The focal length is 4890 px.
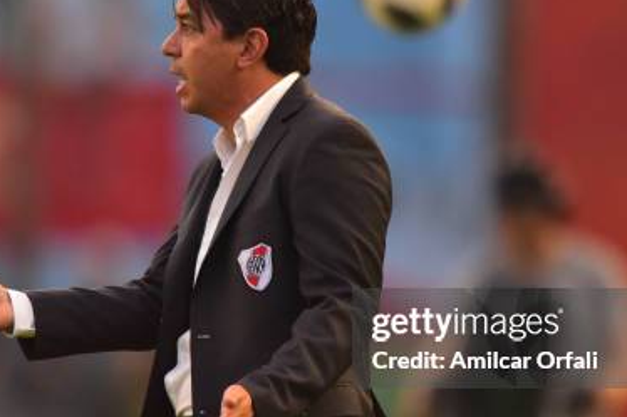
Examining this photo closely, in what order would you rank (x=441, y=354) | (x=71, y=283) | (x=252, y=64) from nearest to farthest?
(x=252, y=64) < (x=441, y=354) < (x=71, y=283)

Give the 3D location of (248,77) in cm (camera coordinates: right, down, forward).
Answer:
(-15, -30, 1129)

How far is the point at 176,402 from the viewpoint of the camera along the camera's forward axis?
38.0 ft

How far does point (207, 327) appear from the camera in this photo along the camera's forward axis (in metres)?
11.1

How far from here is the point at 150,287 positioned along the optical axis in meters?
12.1

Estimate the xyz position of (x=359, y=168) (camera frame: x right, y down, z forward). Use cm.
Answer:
(10, -9, 1088)

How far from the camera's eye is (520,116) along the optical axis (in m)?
32.8

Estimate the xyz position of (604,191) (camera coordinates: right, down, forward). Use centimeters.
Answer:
(197, -11, 3321)

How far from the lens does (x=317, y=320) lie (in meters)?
10.6

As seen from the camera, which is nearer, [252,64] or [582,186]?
[252,64]

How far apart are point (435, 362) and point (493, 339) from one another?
171 centimetres

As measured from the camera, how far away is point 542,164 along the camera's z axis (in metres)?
21.2

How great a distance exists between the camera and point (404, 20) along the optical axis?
58.1ft

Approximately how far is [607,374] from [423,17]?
1774 mm

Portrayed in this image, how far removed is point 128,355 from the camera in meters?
30.0

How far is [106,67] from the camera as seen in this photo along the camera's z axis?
33302 mm

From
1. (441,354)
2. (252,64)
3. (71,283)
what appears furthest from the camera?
(71,283)

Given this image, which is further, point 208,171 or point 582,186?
point 582,186

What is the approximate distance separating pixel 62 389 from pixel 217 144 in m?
19.2

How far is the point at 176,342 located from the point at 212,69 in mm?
717

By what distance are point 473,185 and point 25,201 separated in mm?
3259

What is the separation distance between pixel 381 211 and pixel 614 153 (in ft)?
73.4
